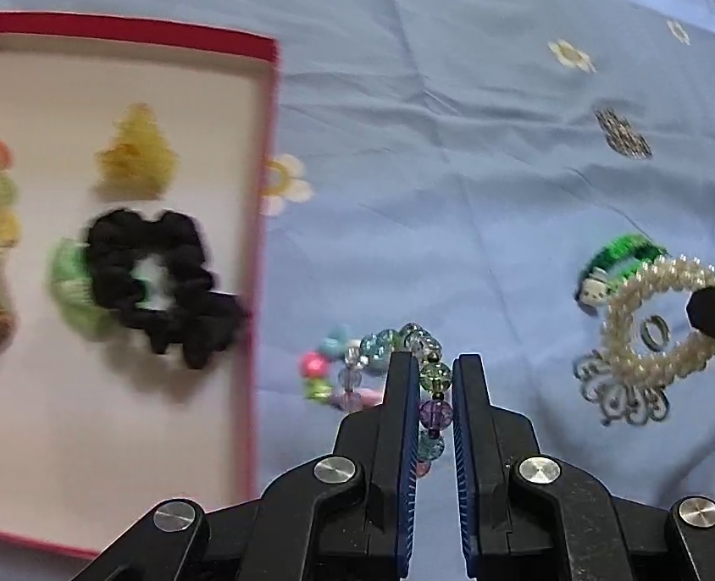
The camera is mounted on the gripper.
How far does the spot at (343, 196) lie from the point of view of this shot?
Options: 8.4 cm | 15.5 cm | 28.5 cm | 4.6 cm
28.5 cm
Am I right that the spot at (612, 508) is closer to the camera than the spot at (379, 229), or not?
Options: No | Yes
Yes
Give the 3D distance separating the spot at (504, 413) and the spot at (36, 408).
Options: 40.9 cm | 19.1 cm
19.1 cm
Please determine whether the spot at (36, 408) is closer to the camera than the spot at (504, 413).
Options: No | Yes
No
The spot at (241, 473) or the spot at (638, 436): which one is farther away from the camera?
Options: the spot at (241, 473) | the spot at (638, 436)
the spot at (638, 436)
